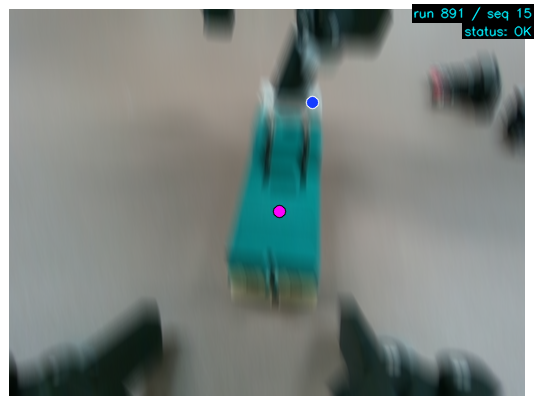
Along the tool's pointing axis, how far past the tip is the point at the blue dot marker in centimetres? about 5.8cm
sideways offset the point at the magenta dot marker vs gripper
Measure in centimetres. 1.6cm to the right
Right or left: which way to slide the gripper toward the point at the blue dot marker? right
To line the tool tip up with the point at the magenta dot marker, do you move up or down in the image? up
